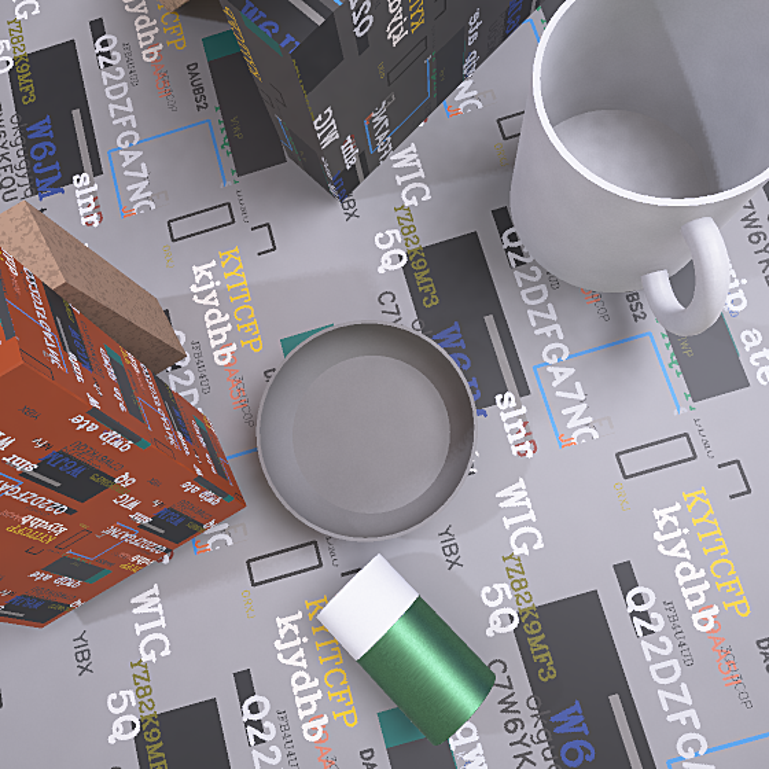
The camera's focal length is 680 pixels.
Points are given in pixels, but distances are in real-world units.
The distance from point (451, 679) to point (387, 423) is 9.9 cm.
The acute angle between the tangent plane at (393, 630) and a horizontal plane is 11 degrees.
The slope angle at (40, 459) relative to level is 73 degrees.
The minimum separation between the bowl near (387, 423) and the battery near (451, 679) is 0.5 cm.
